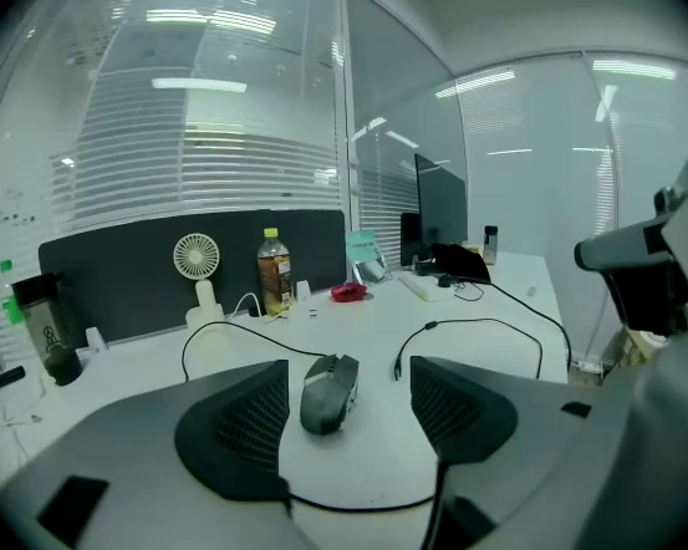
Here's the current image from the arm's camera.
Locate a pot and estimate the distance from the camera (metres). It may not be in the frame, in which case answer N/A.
N/A
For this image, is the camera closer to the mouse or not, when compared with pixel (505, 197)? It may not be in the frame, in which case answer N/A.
Yes.
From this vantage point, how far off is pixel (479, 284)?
I'd estimate 0.555 meters.
